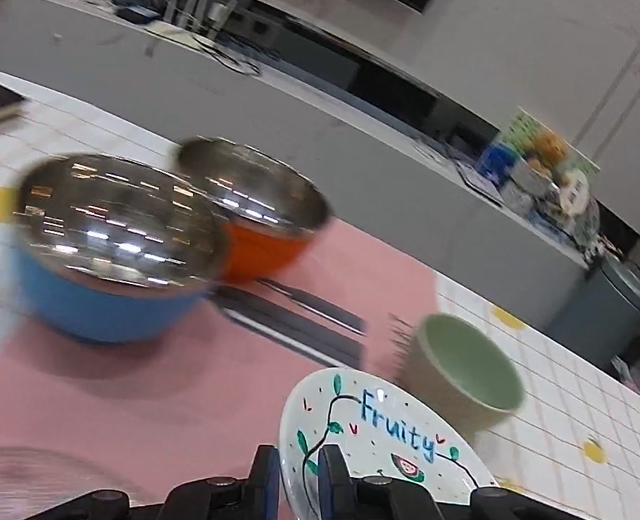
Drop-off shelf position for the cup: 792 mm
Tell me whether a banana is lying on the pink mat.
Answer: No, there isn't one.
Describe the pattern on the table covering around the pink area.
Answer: It is white with a grid of thin lines and scattered yellow spots.
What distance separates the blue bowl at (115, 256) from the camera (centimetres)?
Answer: 28.9 cm.
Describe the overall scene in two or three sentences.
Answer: A tilted view shows a table with a pink mat over a white grid-patterned covering, holding two shiny metal-lined bowls, some utensils, a green-lined cup and a decorated white plate. Dark gripper parts reach in along the bottom edge. Behind the table are a grey partition, some cables and a pile of assorted items near a dark bin.
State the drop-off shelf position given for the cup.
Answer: The drop-off shelf position for the cup is 792 mm.
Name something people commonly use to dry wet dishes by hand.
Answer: A tea towel.
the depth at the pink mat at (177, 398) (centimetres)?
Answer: 27.3 cm.
